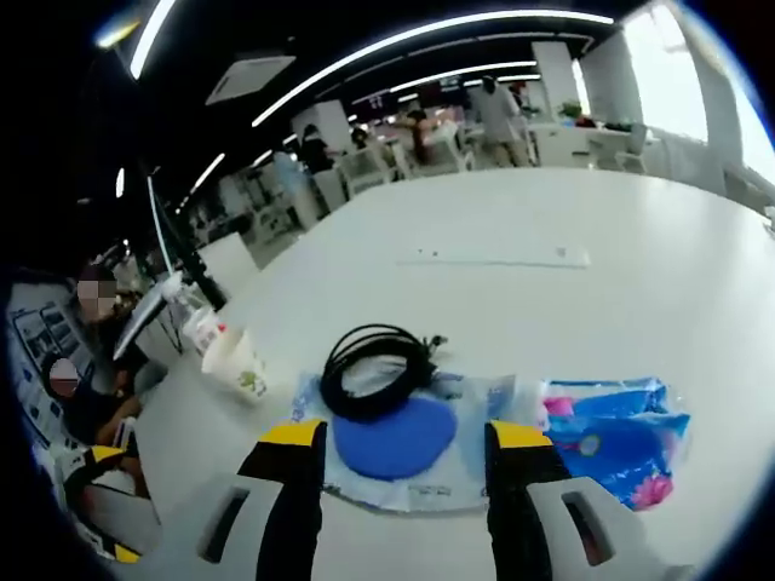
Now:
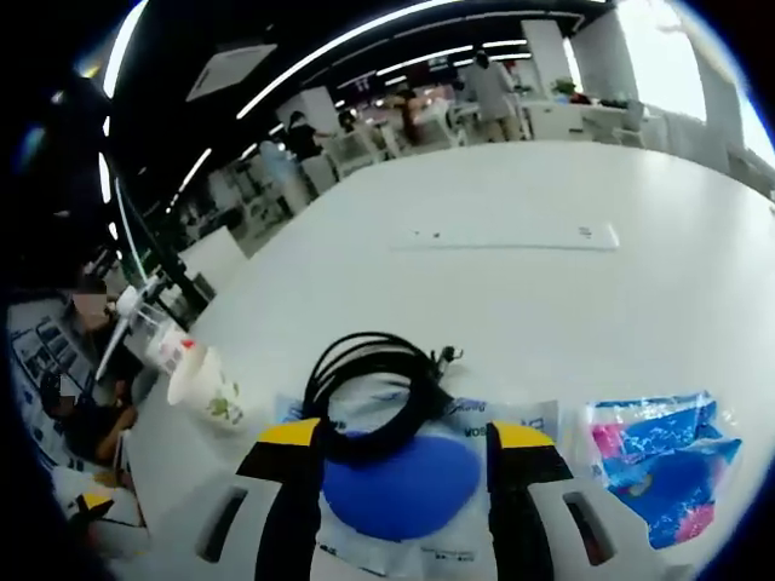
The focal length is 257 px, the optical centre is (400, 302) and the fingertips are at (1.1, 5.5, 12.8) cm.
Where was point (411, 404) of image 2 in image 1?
[405, 376]
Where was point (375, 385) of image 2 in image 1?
[381, 365]
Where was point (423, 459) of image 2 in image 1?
[412, 416]
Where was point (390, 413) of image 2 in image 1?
[388, 381]
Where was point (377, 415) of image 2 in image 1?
[379, 384]
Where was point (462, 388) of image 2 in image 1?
[448, 366]
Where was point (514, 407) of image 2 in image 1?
[482, 378]
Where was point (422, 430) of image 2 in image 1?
[412, 394]
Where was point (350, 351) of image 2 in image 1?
[361, 340]
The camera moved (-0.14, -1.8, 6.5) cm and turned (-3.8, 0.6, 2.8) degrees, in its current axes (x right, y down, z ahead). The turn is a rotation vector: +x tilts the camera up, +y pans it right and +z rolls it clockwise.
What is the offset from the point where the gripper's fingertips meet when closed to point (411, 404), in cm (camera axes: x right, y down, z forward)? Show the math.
In image 1: (405, 376)
Lens distortion: too large to triangulate
Depth: about 15.6 cm
Right of the camera: about 0.7 cm
Down from the camera: about 6.6 cm
From the fingertips = (right, down, depth) - fingertips = (0.7, 6.6, 15.6) - (1.1, 5.5, 12.8) = (-0.4, 1.1, 2.8) cm
Between the fingers? no
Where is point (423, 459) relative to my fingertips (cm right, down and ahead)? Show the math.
In image 1: (412, 416)
Lens distortion: too large to triangulate
Depth: about 13.8 cm
Right of the camera: about 1.4 cm
Down from the camera: about 9.8 cm
From the fingertips = (right, down, depth) - fingertips = (1.4, 9.8, 13.8) - (1.1, 5.5, 12.8) = (0.3, 4.3, 1.0) cm
Between the fingers? no
